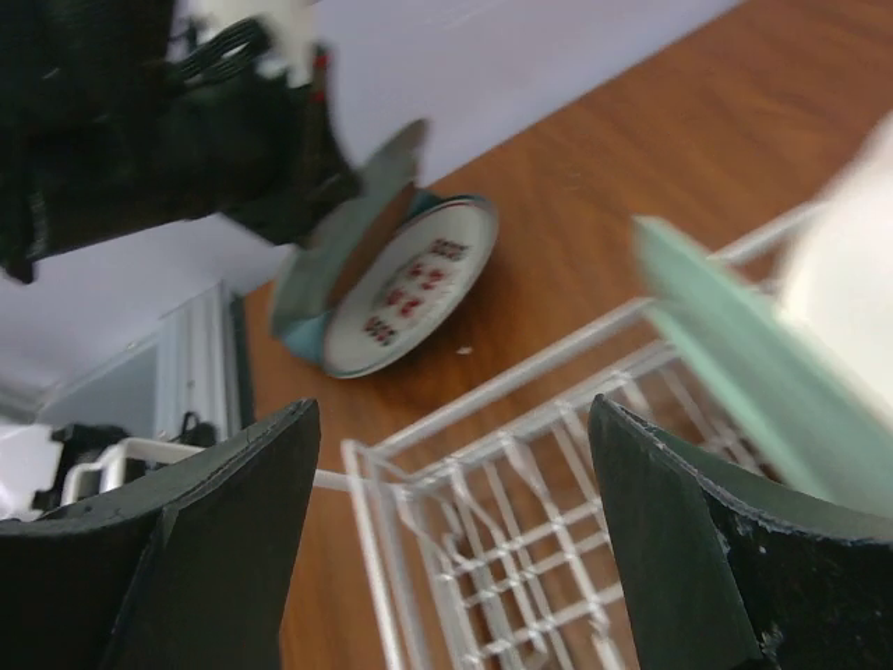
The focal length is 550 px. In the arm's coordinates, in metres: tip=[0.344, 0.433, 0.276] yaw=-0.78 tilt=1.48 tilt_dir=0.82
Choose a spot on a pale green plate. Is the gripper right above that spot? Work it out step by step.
Pale green plate: pixel (814, 432)
Going straight down, the gripper lands at: (609, 582)
Offset right in the picture ≈ 0.089 m
Offset up in the picture ≈ -0.009 m, ignoring height (the point only appears above the landing spot because of the viewpoint)
Picture right, in the arm's axes = (cos(yaw), sin(yaw)) = (cos(-0.78), sin(-0.78)) = (0.711, -0.703)
Picture up, in the arm's axes = (-sin(yaw), cos(yaw)) = (0.703, 0.711)
Move = offset right * picture right + offset up * picture up = 0.089 * (0.711, -0.703) + (-0.009) * (0.703, 0.711) = (0.057, -0.069) m
New position = tip + move = (0.344, 0.433) + (0.057, -0.069) = (0.401, 0.364) m
Distance to move = sqrt(0.057^2 + (-0.069)^2) = 0.089 m
Lined up (within 0.02 m)? 0.089 >= 0.02, so no
